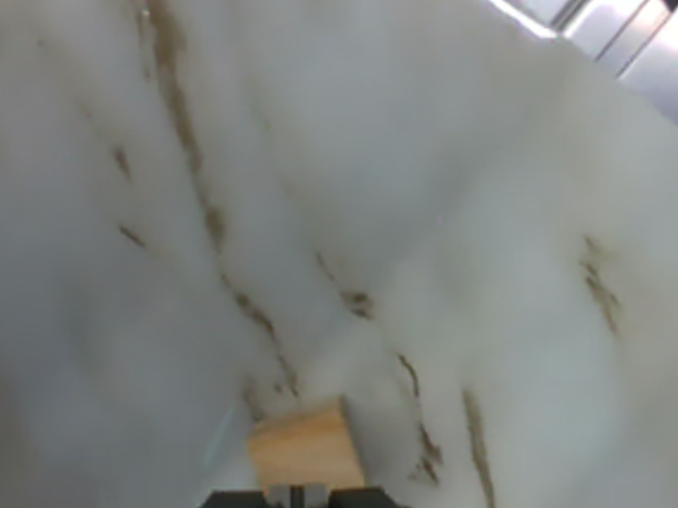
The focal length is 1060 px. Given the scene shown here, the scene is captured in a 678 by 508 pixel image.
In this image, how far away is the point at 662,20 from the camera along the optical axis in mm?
337

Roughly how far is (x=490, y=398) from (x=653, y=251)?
0.224ft

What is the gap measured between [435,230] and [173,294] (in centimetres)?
8.6

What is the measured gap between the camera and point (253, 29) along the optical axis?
33.6 centimetres

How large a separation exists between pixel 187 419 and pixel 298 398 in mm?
36

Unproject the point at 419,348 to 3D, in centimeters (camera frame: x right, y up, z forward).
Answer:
(2.5, -3.0, 33.8)

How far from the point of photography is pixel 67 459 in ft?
1.121

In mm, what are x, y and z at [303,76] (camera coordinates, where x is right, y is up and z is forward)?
(-11, 56, 337)

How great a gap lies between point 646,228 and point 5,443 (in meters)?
0.213

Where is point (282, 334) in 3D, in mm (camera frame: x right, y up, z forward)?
(-18, -25, 339)

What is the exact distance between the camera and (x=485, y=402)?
0.338 meters

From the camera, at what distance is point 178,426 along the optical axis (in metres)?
0.341

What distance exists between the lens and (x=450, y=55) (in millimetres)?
335

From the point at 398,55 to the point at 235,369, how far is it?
0.112 meters

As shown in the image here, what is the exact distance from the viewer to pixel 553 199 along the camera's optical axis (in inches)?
13.23

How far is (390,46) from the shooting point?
1.102 ft

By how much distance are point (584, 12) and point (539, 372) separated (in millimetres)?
114

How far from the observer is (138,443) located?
0.341 meters
